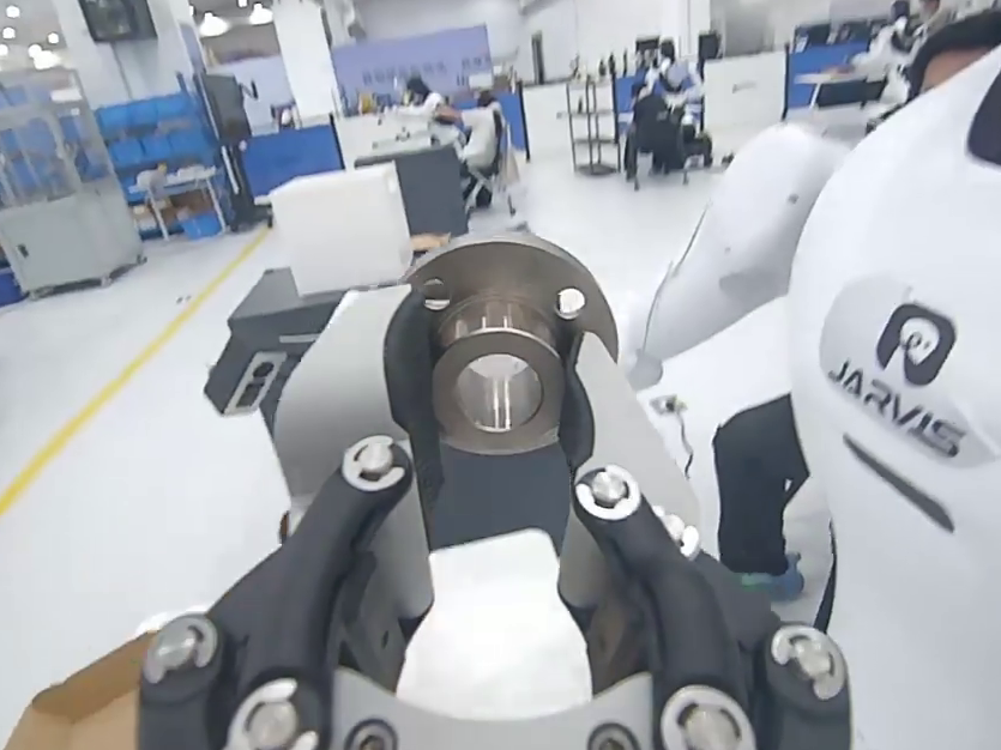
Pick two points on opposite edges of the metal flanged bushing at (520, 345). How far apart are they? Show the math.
True size ~ 5.1 cm
Endpoints: (500, 235), (539, 447)
Size in pixels = sqrt((539 - 500)**2 + (447 - 235)**2) = 216 px
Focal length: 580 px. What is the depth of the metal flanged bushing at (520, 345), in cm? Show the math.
Depth = focal length * true size / size in pixels = 580 * 5.1 / 216 = 13.7 cm
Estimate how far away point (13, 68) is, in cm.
563.1
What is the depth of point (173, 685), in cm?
6.8
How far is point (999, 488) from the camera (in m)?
0.201
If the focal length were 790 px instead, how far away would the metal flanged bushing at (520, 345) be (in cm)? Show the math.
Depth = focal length * true size / size in pixels = 790 * 5.1 / 216 = 18.7 cm
